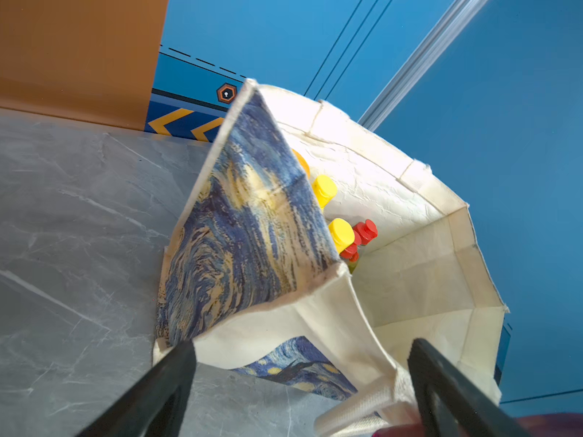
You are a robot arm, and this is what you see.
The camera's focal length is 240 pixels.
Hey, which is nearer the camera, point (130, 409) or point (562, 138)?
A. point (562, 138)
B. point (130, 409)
B. point (130, 409)
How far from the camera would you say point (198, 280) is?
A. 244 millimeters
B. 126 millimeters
A. 244 millimeters
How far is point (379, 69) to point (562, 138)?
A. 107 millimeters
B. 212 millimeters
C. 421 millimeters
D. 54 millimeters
C. 421 millimeters
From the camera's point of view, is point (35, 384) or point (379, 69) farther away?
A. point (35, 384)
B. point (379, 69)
B. point (379, 69)
